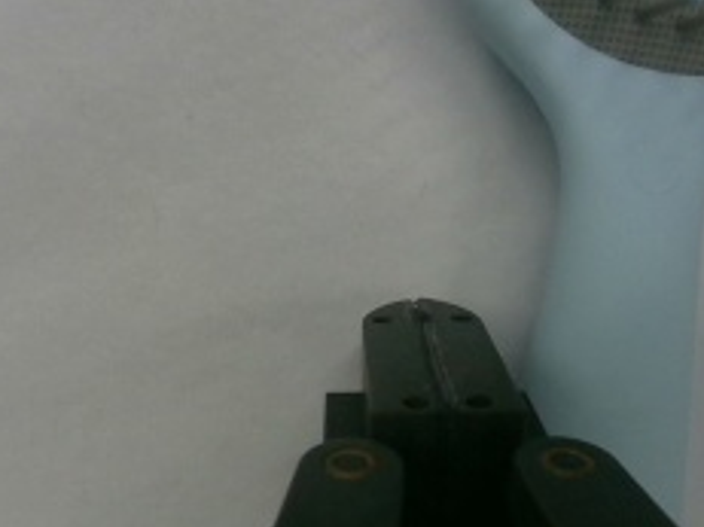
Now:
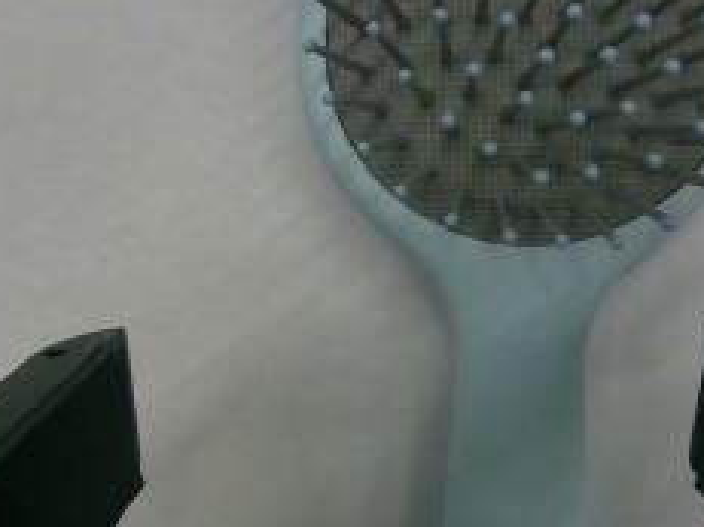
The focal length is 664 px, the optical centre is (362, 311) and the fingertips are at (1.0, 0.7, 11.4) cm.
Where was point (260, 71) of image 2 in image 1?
out of view
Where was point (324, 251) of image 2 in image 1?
[430, 108]
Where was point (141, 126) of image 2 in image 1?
out of view
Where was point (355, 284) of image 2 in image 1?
[459, 146]
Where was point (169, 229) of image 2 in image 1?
[264, 84]
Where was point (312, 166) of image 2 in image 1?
out of view
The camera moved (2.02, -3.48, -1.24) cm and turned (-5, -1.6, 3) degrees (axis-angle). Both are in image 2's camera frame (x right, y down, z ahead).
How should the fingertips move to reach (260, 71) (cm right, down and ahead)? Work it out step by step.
Same point in image 1: out of view, so can't triangulate
Depth ≈ 12.4 cm
Right of the camera = (x - centre x) · depth / focal length = (260 - 362) · 12.4 / 664 = -1.9 cm
Down from the camera = (y - centre y) · depth / focal length = (71 - 311) · 12.4 / 664 = -4.5 cm
Offset = (right, down, depth) - fingertips = (-1.9, -4.5, 12.4) - (1.0, 0.7, 11.4) = (-2.9, -5.2, 1.0) cm
Is that point where the fingertips would close? no
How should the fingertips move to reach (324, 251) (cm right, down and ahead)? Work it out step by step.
Same point in image 1: (430, 108)
Lens distortion: small
Corrected for the turn = (430, 108) rotated by (5, 1.6, -3) degrees = (439, 38)
Disparity in y = 38 - 251 = -213 px
Pixels from centre = 38 - 311 = -273 px
Depth = (focal length · move down - pixels from centre · move ahead) / disparity = (664 · (-3.48) - (-273) · (-1.24)) / (-213) = (-2310.72 - 338.52) / (-213) = -2649.24 / (-213) = 12.4 cm
Right of the camera = (x - centre x) · depth / focal length = (324 - 362) · 12.4 / 664 = -0.7 cm
Down from the camera = (y - centre y) · depth / focal length = (251 - 311) · 12.4 / 664 = -1.1 cm
Offset = (right, down, depth) - fingertips = (-0.7, -1.1, 12.4) - (1.0, 0.7, 11.4) = (-1.7, -1.8, 1.0) cm
Is that point where the fingertips would close? no
